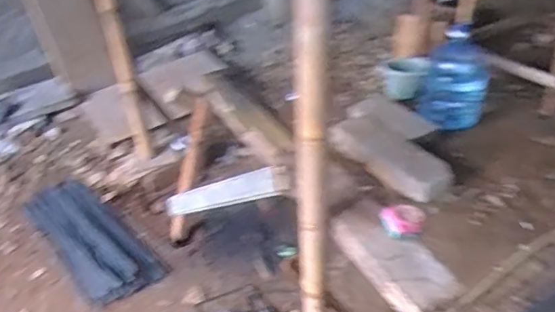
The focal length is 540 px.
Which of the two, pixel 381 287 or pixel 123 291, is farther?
pixel 123 291

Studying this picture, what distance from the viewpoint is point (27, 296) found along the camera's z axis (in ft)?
6.009

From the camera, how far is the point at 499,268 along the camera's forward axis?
6.377ft

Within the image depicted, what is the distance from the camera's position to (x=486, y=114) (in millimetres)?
2689

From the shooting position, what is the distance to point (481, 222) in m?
2.090

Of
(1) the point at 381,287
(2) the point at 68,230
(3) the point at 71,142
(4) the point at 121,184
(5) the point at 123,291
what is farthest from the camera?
(3) the point at 71,142

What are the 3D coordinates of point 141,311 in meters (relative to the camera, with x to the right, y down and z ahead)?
(-0.461, 0.529, 1.755)

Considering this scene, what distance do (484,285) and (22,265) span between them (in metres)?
1.675

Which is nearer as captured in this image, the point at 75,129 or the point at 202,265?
the point at 202,265

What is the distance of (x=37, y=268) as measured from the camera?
1.915 meters

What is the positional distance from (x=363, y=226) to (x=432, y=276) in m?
0.200

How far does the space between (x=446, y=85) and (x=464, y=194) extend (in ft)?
1.985

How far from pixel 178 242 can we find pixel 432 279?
1163 millimetres

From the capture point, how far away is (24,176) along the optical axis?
7.949ft

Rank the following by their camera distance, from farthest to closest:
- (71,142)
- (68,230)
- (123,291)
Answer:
(71,142)
(68,230)
(123,291)

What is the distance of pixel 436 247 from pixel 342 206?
887mm

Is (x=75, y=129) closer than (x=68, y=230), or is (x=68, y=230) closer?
(x=68, y=230)

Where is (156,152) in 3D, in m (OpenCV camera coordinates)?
(-0.524, -0.013, 2.274)

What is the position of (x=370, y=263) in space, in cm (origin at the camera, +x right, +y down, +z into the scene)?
(18.4, 21.6, 108.4)

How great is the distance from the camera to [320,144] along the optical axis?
1.058 m

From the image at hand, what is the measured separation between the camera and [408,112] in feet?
9.323

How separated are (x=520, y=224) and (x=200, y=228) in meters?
1.198

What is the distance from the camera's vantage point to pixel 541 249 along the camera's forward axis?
2.008 meters
